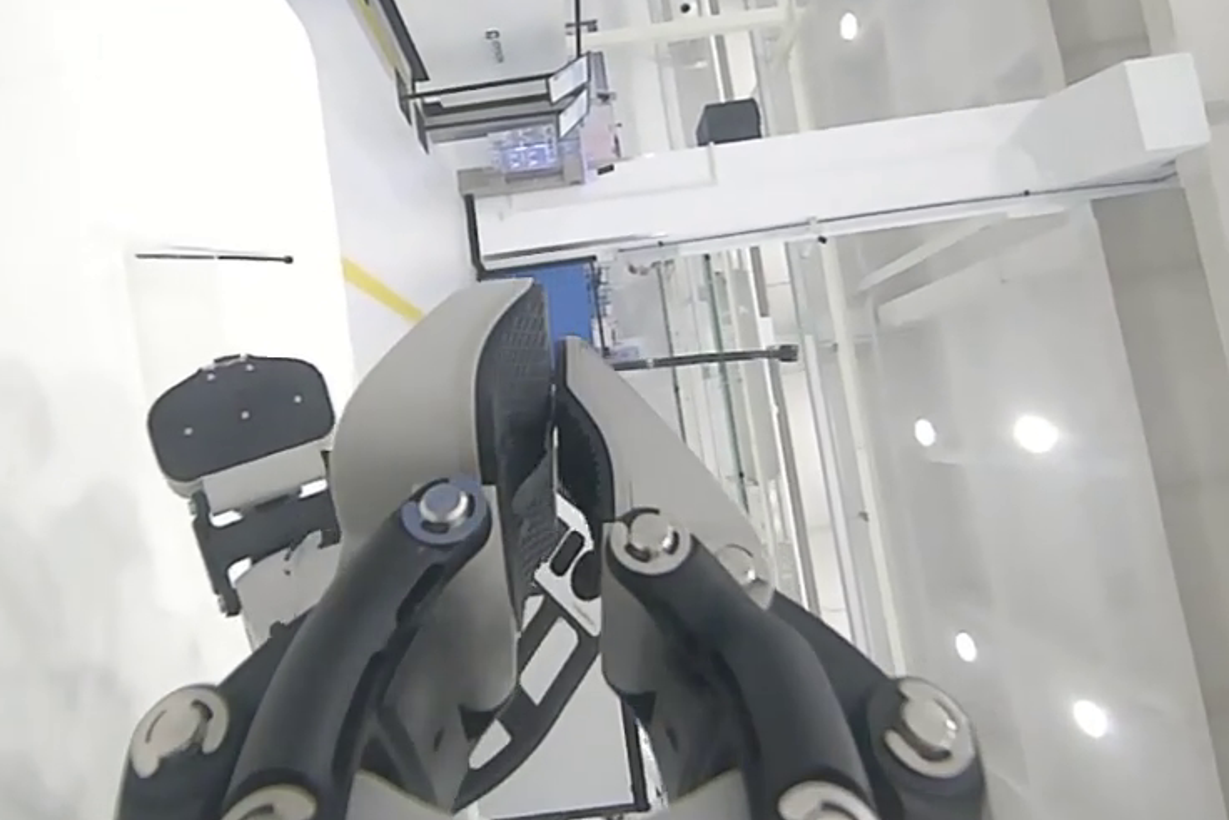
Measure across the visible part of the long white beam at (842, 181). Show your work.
Physical size ≈ 44.9 cm
Endpoints: (832, 128), (852, 231)
Size in pixels = sqrt((852 - 832)^2 + (231 - 128)^2) = 105 px
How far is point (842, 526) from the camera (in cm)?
458.8
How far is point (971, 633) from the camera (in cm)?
380.8
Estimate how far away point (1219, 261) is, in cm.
228.2
